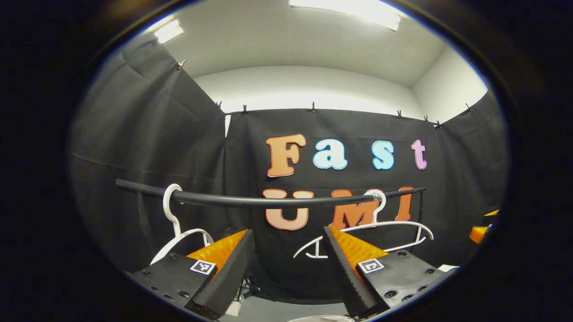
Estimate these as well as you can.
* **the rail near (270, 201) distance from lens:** 0.205 metres.
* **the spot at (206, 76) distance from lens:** 1.884 metres.
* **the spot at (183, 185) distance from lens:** 0.573 metres.
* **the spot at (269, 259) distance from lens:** 0.834 metres.
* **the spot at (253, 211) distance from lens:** 0.922 metres.
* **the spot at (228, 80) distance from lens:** 1.833 metres.
